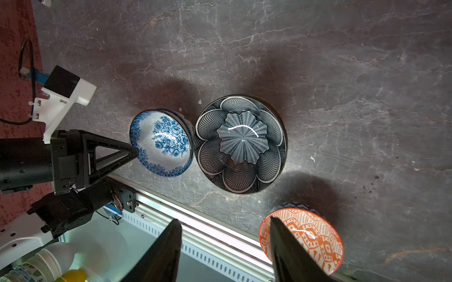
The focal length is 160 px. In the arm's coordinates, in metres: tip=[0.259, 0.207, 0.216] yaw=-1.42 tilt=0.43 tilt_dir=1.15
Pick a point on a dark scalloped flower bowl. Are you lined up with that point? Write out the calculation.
Dark scalloped flower bowl: at (240, 148)
Going straight down, the gripper lands at: (259, 155)
Gap right in the picture ≈ -0.030 m
Gap up in the picture ≈ 0.004 m
Picture right, in the arm's axes = (cos(yaw), sin(yaw)) = (cos(-1.42), sin(-1.42)) = (0.150, -0.989)
Picture up, in the arm's axes = (-sin(yaw), cos(yaw)) = (0.989, 0.150)
Move = gap right * picture right + gap up * picture up = -0.030 * (0.150, -0.989) + 0.004 * (0.989, 0.150) = (-0.001, 0.030) m
Goal = tip + move = (0.259, 0.207) + (-0.001, 0.030) = (0.258, 0.237) m
Length of the move = sqrt((-0.001)^2 + 0.030^2) = 0.030 m
Lined up (within 0.02 m)? 0.030 >= 0.02, so no
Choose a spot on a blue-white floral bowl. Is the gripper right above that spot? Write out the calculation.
Blue-white floral bowl: at (160, 134)
Going straight down, the gripper lands at: (259, 155)
Gap right in the picture ≈ -0.183 m
Gap up in the picture ≈ 0.009 m
Picture right, in the arm's axes = (cos(yaw), sin(yaw)) = (cos(-1.42), sin(-1.42)) = (0.150, -0.989)
Picture up, in the arm's axes = (-sin(yaw), cos(yaw)) = (0.989, 0.150)
Move = gap right * picture right + gap up * picture up = -0.183 * (0.150, -0.989) + 0.009 * (0.989, 0.150) = (-0.019, 0.182) m
Goal = tip + move = (0.259, 0.207) + (-0.019, 0.182) = (0.240, 0.389) m
Length of the move = sqrt((-0.019)^2 + 0.182^2) = 0.183 m
Lined up (within 0.02 m)? 0.183 >= 0.02, so no
